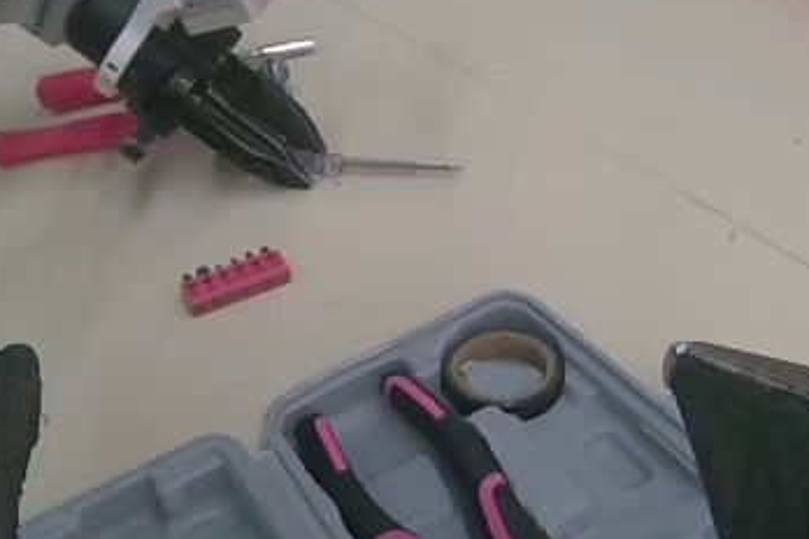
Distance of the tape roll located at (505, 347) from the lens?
about 347 mm
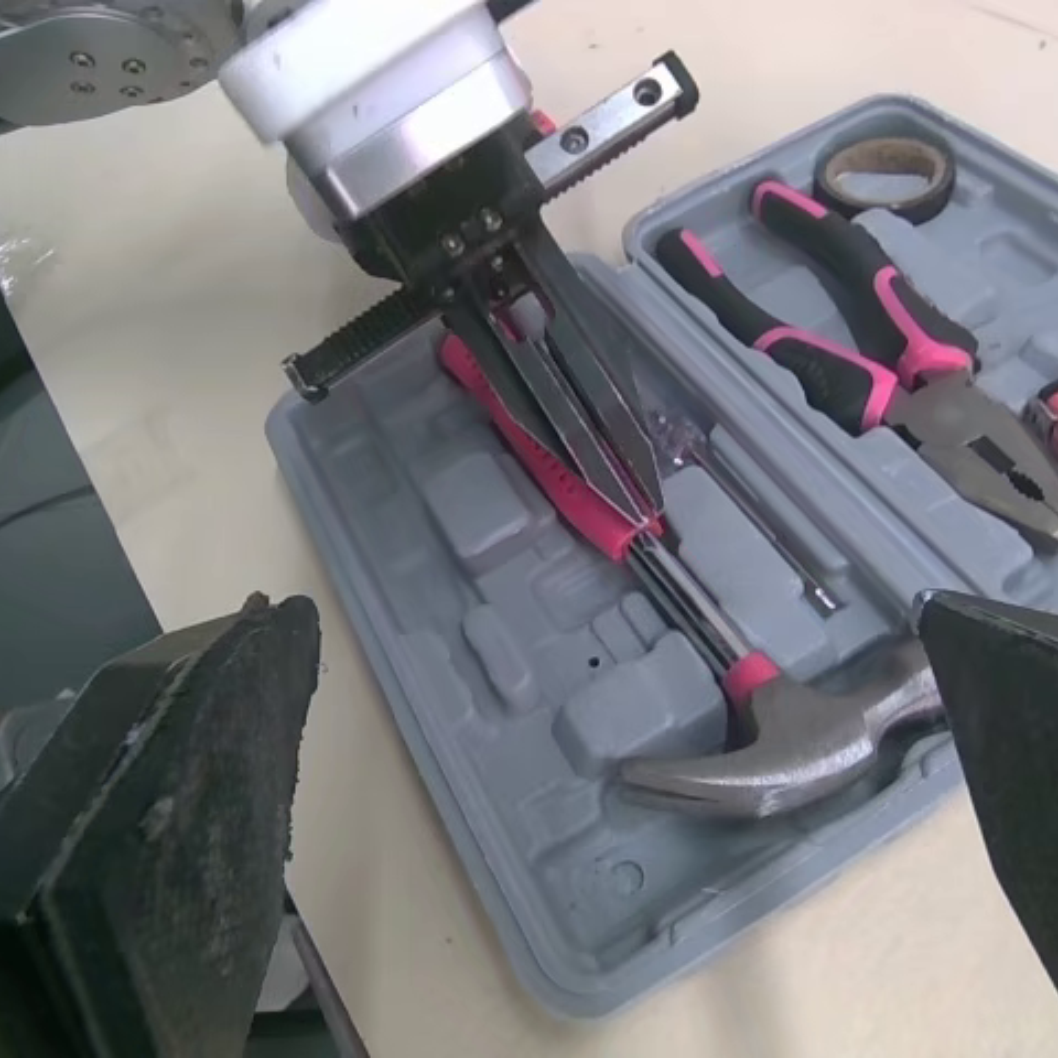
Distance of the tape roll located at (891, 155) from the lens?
about 302 mm
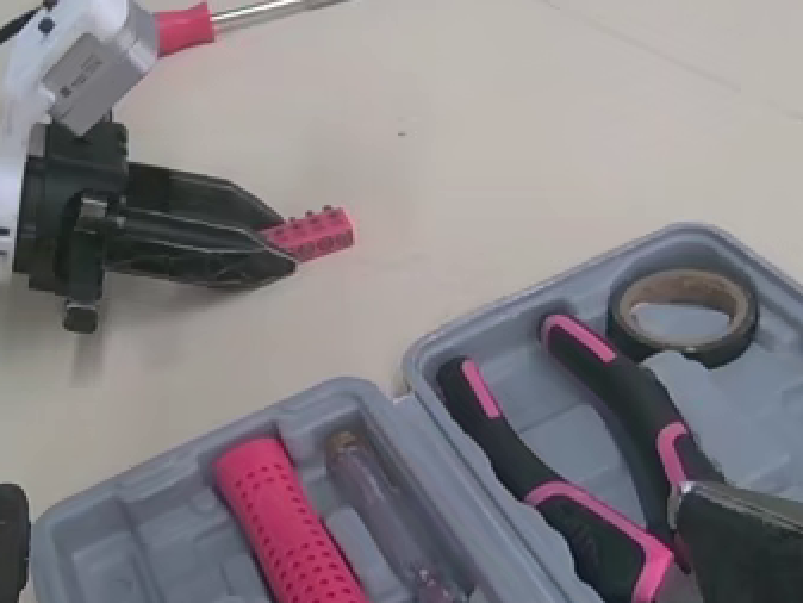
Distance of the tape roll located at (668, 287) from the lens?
about 313 mm
